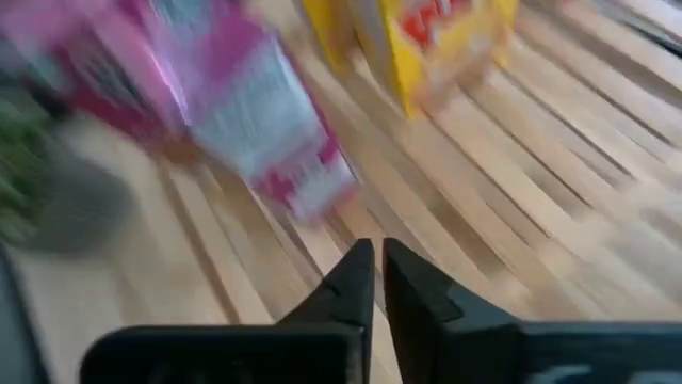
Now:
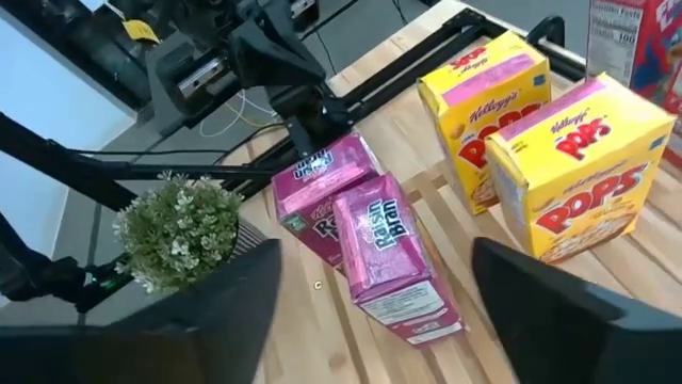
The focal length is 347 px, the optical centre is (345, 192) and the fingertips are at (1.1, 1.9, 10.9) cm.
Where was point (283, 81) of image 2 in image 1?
out of view
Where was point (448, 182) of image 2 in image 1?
[305, 43]
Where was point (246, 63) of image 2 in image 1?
out of view
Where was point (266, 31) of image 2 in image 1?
out of view
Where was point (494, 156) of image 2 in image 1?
out of view
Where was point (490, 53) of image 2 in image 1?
out of view
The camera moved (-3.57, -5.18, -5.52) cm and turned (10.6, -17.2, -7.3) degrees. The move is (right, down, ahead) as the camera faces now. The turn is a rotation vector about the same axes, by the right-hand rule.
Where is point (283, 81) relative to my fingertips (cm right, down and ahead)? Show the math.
Same point in image 1: out of view, so can't triangulate
Depth by eye ~ 29.8 cm
Right of the camera = (x - centre x) * depth / focal length = (283 - 345) * 29.8 / 347 = -5.3 cm
Down from the camera = (y - centre y) * depth / focal length = (81 - 192) * 29.8 / 347 = -9.5 cm
Offset = (right, down, depth) - fingertips = (-5.3, -9.5, 29.8) - (1.1, 1.9, 10.9) = (-6.4, -11.4, 18.9) cm
Between the fingers? no
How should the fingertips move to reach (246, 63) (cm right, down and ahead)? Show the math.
Same point in image 1: out of view, so can't triangulate
Depth by eye ~ 29.3 cm
Right of the camera = (x - centre x) * depth / focal length = (246 - 345) * 29.3 / 347 = -8.4 cm
Down from the camera = (y - centre y) * depth / focal length = (63 - 192) * 29.3 / 347 = -10.9 cm
Offset = (right, down, depth) - fingertips = (-8.4, -10.9, 29.3) - (1.1, 1.9, 10.9) = (-9.5, -12.8, 18.4) cm
Between the fingers? no
